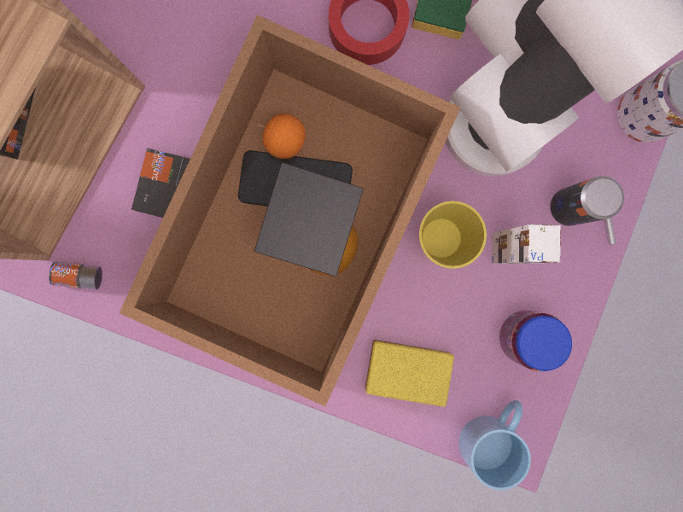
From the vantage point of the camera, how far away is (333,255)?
88.8 centimetres

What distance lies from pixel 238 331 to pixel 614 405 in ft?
3.262

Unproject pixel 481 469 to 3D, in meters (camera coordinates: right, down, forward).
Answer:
(0.191, 0.292, 1.004)

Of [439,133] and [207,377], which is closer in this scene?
[439,133]

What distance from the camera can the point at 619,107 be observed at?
1016 mm

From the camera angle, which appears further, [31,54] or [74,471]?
[74,471]

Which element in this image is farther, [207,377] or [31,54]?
[207,377]

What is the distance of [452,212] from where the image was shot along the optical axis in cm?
97.2

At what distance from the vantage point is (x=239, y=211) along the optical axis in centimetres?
101.5

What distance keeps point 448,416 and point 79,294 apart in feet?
1.757

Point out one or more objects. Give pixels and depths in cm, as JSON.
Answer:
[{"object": "can", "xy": [587, 201], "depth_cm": 89.0}, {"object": "sponge", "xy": [409, 373], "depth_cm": 98.3}, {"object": "mug", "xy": [496, 450], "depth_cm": 101.1}, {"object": "box", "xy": [527, 245], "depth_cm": 83.6}]

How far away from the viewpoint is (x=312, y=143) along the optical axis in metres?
1.018

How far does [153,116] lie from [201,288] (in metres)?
0.247

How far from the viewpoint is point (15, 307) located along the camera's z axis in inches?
63.57

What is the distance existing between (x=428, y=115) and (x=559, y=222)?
0.847ft

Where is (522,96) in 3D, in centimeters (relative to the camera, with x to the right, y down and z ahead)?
(20.2, -17.9, 82.2)

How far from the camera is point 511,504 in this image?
1.620 metres

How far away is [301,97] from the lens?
1.019 metres
